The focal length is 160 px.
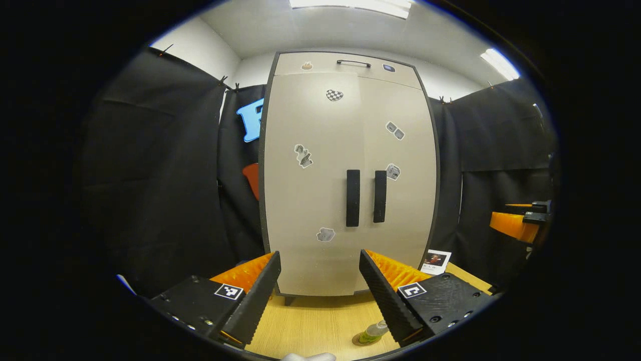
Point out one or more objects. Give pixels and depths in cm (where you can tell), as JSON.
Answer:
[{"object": "black vertical bar handles", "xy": [353, 197], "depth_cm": 36.9}, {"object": "tall beige two-door cabinet", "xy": [345, 125], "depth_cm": 36.7}, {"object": "light wood-grain tabletop", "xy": [310, 323]}, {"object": "round brown coaster", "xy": [361, 341]}]

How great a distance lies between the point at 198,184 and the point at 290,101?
2.225 feet

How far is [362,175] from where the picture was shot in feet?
1.239

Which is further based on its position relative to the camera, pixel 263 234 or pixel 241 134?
pixel 241 134

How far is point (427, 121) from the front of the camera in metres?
0.376

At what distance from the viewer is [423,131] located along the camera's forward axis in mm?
378

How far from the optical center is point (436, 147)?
38.1 centimetres

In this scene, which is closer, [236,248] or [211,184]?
[211,184]

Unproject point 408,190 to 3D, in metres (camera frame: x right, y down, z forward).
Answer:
(0.225, 0.021, 0.389)

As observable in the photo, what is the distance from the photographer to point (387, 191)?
1.262 feet

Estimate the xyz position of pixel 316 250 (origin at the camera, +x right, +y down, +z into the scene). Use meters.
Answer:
(-0.021, 0.199, 0.390)

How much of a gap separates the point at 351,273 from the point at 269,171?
1.287 ft

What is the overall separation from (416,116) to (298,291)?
27.74 inches

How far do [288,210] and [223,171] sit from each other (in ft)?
2.374

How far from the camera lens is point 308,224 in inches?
15.11

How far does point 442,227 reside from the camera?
0.996 metres

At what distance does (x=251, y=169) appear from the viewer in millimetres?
907

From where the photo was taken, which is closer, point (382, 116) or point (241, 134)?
point (382, 116)
